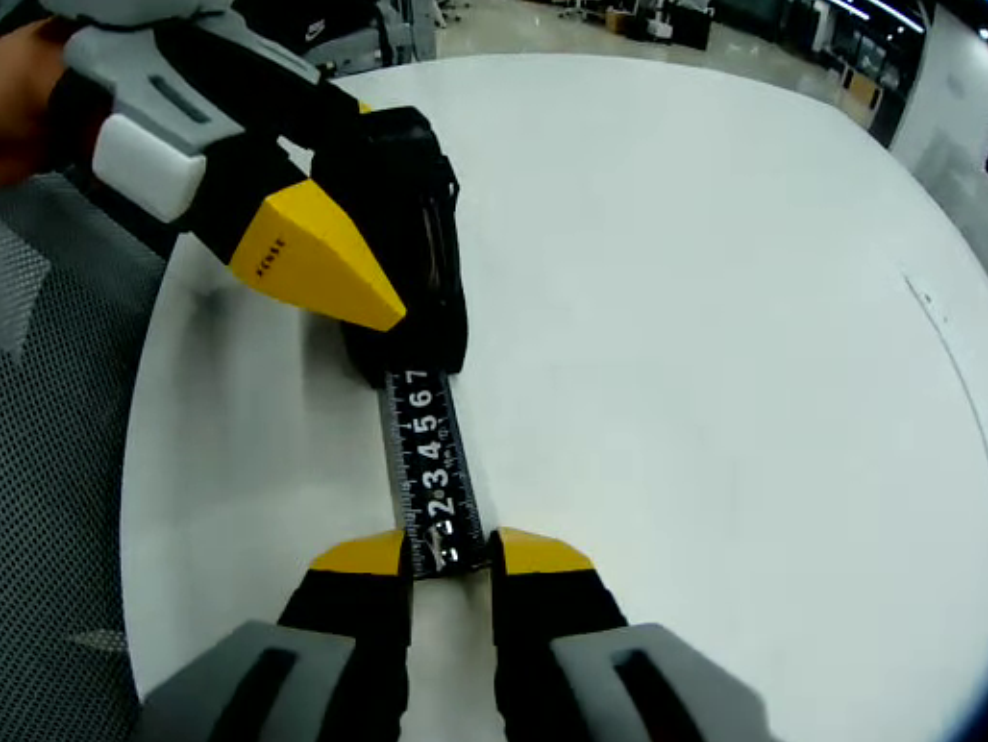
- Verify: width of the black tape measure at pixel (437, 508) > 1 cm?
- Yes
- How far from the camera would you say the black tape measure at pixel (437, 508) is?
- 12 cm
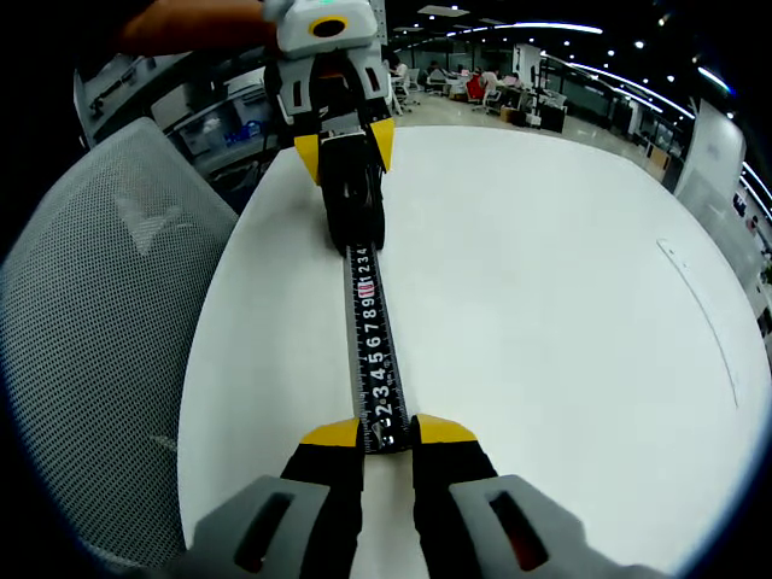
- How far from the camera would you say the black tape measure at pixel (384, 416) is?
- 11 cm
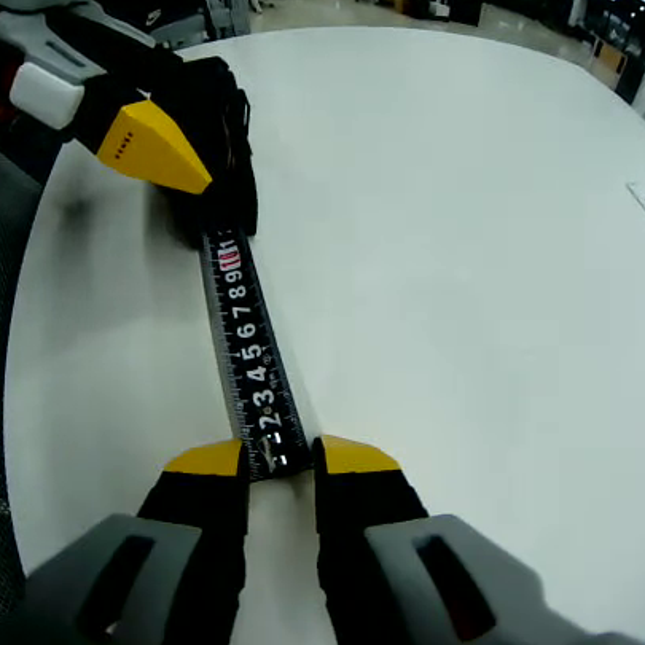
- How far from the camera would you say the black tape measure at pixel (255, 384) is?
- 12 cm
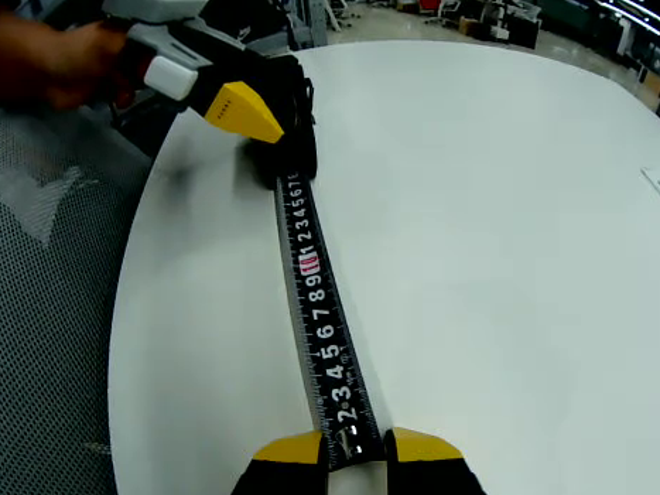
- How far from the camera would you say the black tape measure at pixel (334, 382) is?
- 12 cm
